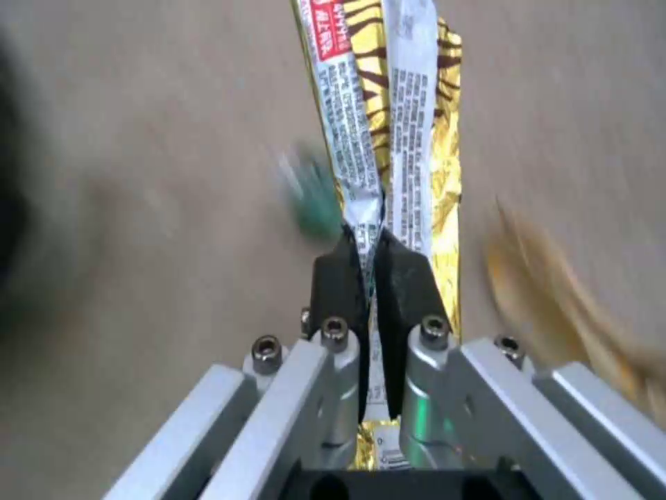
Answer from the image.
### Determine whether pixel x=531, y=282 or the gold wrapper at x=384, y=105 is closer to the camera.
The gold wrapper at x=384, y=105.

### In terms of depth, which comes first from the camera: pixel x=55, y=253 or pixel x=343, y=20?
Pixel x=343, y=20.

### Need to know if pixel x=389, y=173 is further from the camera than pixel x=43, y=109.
No.

